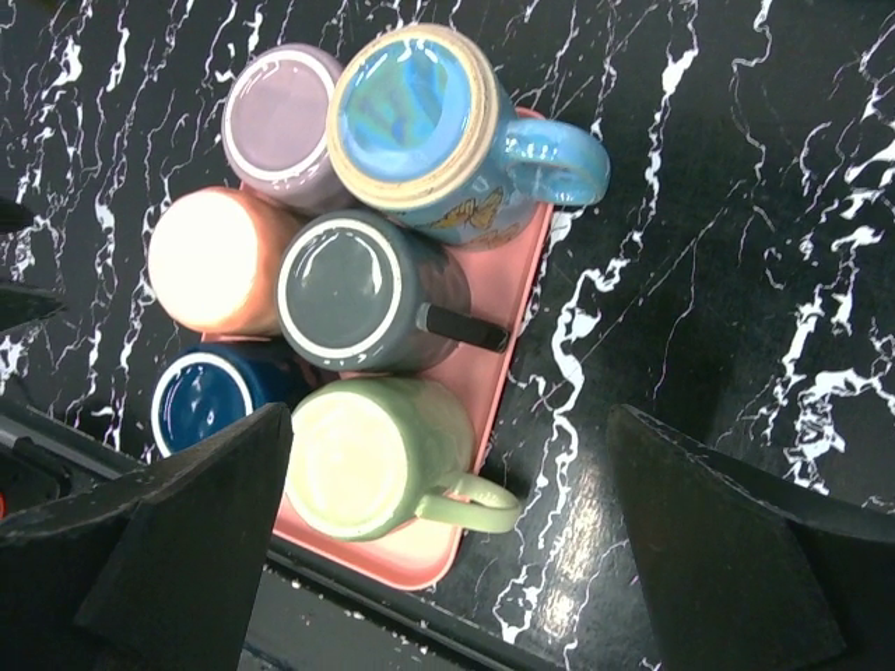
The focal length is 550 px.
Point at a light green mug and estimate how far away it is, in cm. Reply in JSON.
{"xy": [381, 455], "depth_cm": 26.3}
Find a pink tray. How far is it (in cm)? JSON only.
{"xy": [409, 559], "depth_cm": 35.2}
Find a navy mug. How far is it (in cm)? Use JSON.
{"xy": [216, 383], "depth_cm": 30.1}
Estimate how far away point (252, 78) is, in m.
0.298
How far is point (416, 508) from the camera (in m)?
0.267
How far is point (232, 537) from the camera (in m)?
0.110
